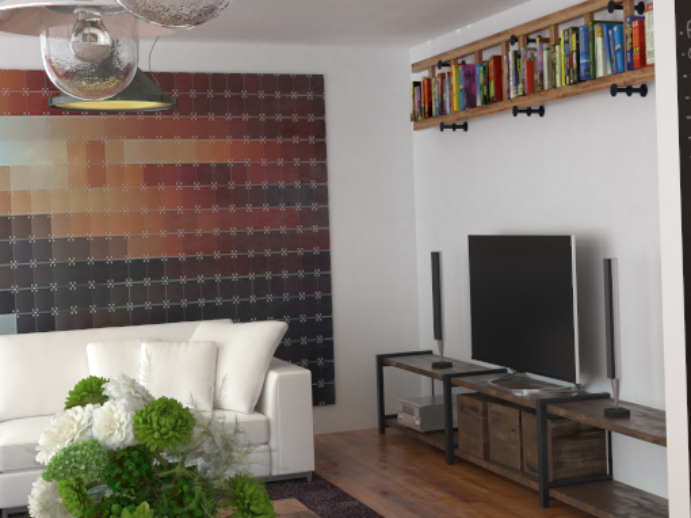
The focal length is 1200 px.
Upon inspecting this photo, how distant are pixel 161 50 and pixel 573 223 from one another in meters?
2.96

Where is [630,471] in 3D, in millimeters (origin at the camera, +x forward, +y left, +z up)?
(5518, -1328, -992)

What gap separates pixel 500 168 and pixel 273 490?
2149mm

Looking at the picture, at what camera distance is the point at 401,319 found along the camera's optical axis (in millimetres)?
8028

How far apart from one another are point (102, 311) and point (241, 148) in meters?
1.31

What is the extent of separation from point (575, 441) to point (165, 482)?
411 cm

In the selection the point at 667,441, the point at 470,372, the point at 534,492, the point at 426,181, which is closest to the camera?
the point at 667,441

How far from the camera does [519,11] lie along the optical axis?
640cm

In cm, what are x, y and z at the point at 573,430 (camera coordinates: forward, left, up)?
(567, -109, -82)

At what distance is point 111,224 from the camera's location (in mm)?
7438

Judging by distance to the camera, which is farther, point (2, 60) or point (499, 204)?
point (2, 60)

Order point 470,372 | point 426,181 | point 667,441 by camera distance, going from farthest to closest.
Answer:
point 426,181
point 470,372
point 667,441

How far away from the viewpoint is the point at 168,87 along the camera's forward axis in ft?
24.7

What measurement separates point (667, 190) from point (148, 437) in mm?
2910

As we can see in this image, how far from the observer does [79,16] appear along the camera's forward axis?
2096 mm

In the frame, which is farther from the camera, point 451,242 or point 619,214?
point 451,242

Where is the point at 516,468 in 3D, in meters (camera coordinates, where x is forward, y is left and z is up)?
(6.02, -0.86, -1.06)

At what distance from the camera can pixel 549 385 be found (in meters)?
6.15

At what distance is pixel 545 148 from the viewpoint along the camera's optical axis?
619 centimetres

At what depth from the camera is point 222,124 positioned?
7627 millimetres

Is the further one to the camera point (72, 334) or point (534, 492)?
point (72, 334)

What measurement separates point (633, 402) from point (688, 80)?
1.90 metres

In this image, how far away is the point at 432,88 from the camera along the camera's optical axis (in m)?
7.20
